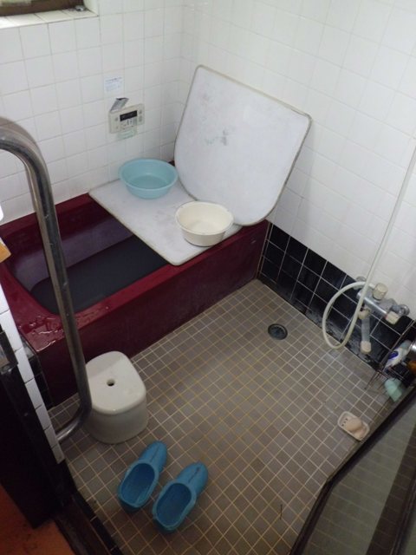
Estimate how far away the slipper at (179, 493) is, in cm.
149.5
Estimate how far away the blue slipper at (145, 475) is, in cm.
153.0
